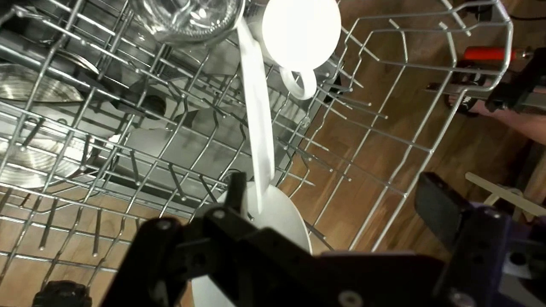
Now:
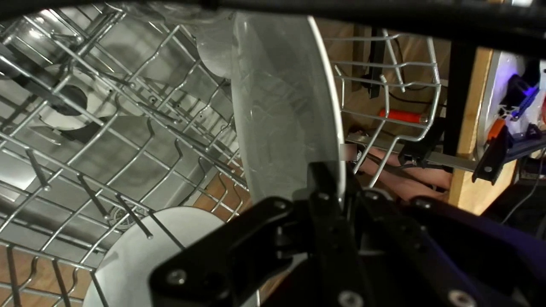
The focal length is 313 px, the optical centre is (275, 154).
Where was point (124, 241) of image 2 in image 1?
hidden
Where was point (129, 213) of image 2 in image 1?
[211, 189]
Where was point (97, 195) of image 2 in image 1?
[185, 178]
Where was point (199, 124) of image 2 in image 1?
hidden
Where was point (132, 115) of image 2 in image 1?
[203, 108]
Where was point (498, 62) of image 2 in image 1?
out of view
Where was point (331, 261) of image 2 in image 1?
on the gripper
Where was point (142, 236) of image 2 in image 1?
hidden
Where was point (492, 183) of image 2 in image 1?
out of view
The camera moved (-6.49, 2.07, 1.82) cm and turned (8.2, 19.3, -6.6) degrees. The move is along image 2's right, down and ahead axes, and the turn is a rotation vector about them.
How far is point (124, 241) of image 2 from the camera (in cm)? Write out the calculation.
In image 1: hidden, so can't triangulate
Depth by eye ≈ 34.2 cm
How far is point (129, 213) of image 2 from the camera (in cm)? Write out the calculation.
In image 1: (211, 189)
Lens distortion: small
Without the rotation = (211, 189) rotated by (-8.2, -19.3, 6.6) degrees = (77, 229)
Shift in x = 77 - 129 = -52 px
Pixels from centre = 77 - 275 = -198 px
Depth = (focal length * move right - pixels from centre * move ahead) / shift = (313 * (-6.49) - (-198) * 1.82) / (-52) = (-2031.37 - (-360.36)) / (-52) = -1671.01 / (-52) = 32.1 cm
